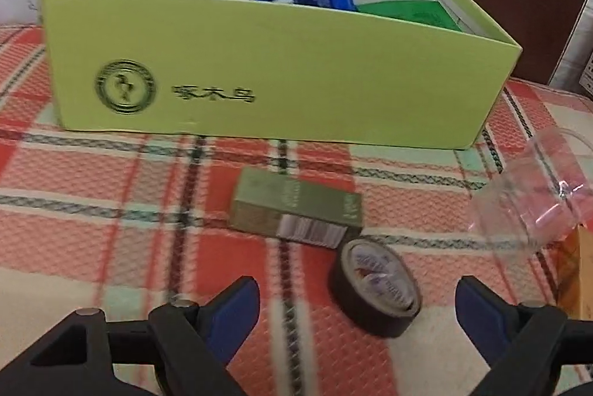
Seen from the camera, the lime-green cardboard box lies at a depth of 20 centimeters.
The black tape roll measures 4 centimeters across.
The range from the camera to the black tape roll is 18 centimeters.
